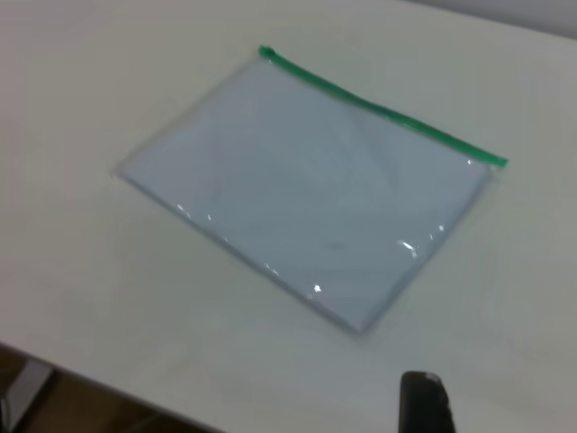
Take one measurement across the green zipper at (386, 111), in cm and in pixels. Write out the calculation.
Physical span ≈ 29.6 cm
Edges: (258, 51), (503, 166)
Span in pixels = sqrt((503 - 258)^2 + (166 - 51)^2) = 271 px
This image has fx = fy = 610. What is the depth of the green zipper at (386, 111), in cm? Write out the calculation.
Distance from the camera = focal length * physical span / span in pixels = 610 * 29.6 / 271 = 66.6 cm
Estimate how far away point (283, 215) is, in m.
0.562
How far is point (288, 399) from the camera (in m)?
0.469
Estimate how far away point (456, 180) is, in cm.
57.5
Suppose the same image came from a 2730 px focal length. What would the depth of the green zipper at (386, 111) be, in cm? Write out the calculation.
Distance from the camera = focal length * physical span / span in pixels = 2730 * 29.6 / 271 = 298.2 cm
